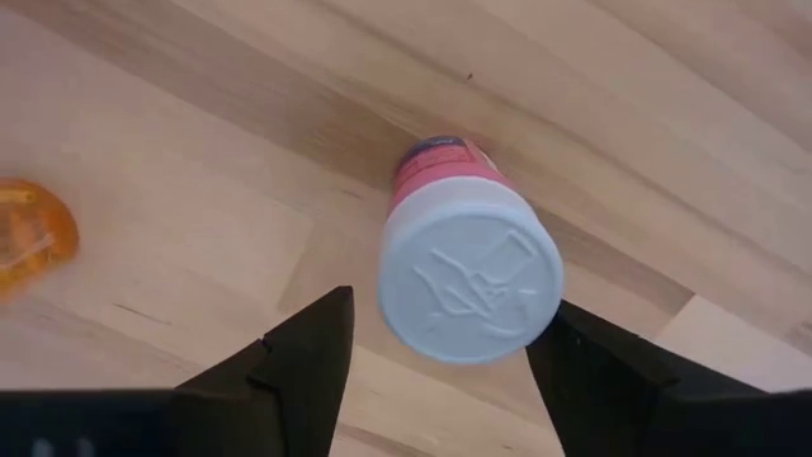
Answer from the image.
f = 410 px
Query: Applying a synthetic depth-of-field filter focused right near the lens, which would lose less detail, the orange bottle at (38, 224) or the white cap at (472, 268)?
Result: the white cap
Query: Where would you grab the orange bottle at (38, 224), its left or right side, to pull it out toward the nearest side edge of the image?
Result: left
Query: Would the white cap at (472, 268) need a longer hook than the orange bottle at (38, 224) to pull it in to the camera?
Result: no
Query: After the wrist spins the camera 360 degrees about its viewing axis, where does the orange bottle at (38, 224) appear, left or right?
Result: left
